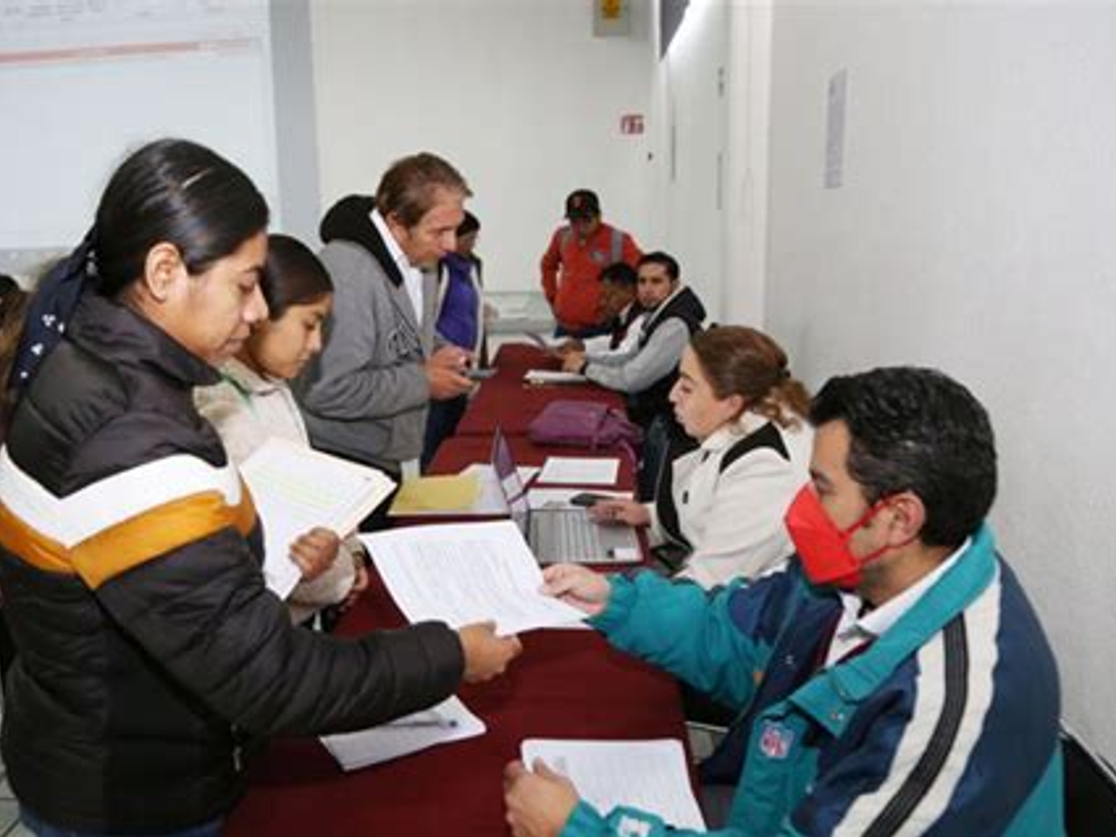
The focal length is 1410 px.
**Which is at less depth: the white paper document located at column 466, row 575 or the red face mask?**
the red face mask

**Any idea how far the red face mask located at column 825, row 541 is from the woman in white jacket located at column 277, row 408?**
3 ft

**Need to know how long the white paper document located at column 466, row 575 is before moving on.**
1 ft

